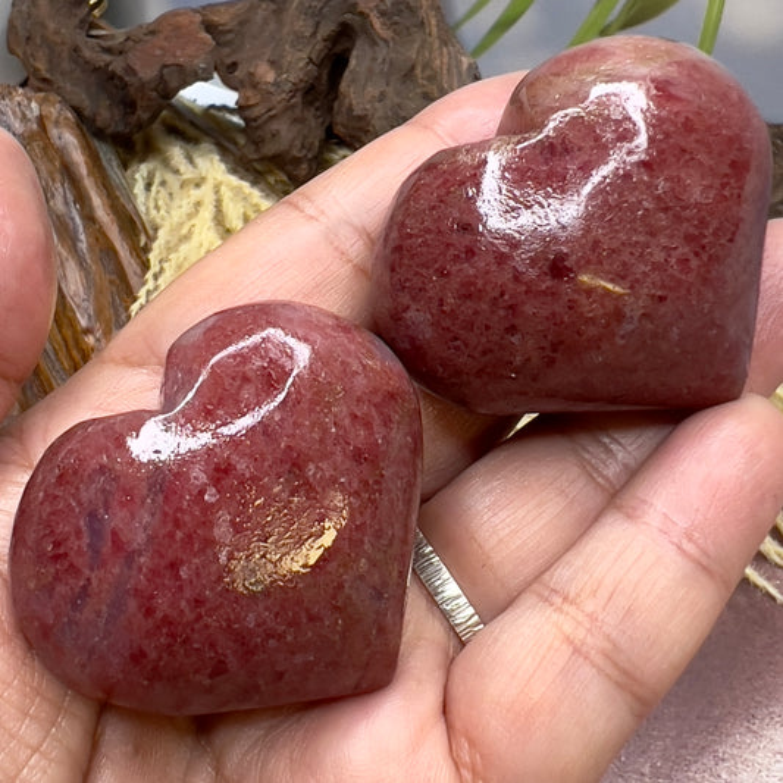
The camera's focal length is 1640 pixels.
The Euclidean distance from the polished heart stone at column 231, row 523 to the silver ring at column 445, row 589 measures 33 millimeters.
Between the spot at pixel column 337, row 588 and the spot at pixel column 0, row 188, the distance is 59 millimeters.
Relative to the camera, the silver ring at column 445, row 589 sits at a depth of 193 millimeters.
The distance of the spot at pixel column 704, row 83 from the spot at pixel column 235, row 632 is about 79 millimeters.
